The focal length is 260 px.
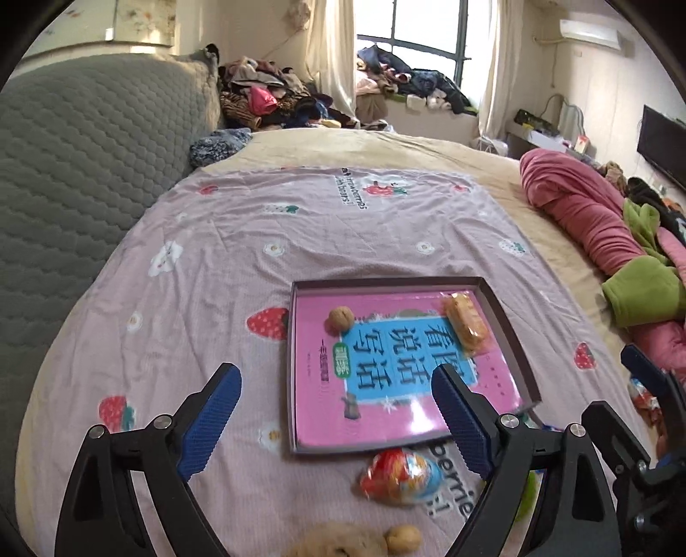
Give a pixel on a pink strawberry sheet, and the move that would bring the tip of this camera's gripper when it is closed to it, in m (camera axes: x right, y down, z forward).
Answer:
(300, 240), offset (-0.068, -0.129, 0.330)

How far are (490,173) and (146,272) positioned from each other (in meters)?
1.25

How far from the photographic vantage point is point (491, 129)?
2.02m

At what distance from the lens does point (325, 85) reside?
170.0 cm

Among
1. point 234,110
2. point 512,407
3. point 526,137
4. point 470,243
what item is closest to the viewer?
point 512,407

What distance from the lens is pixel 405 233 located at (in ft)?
1.61

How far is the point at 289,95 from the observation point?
1.32 metres

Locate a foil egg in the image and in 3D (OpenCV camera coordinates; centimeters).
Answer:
(401,476), at (5.4, 15.8, 18.5)

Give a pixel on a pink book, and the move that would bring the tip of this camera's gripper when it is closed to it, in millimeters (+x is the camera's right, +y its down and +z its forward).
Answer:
(326,407), offset (-13, 89, 140)

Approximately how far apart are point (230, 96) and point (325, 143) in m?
0.82

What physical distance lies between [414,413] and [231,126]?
1.63 meters

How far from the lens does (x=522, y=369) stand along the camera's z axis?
0.28 metres

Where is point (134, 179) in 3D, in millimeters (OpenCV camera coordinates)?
(-598, -334, 549)

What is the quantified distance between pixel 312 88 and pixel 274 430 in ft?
7.86

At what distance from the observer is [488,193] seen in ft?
2.33

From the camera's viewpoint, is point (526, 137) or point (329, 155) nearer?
point (329, 155)

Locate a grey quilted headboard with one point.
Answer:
(86, 163)

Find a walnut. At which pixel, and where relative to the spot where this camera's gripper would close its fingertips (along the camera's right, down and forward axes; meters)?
(341,319), offset (0.003, -0.003, 0.196)

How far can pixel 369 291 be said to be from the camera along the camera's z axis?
15.11 inches

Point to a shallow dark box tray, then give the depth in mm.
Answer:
[506, 328], 326 mm

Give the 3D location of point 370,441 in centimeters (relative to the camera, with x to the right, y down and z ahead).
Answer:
(3.2, 15.3, 24.5)

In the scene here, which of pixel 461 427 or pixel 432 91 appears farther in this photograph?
pixel 432 91

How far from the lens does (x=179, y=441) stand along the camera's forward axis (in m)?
0.06
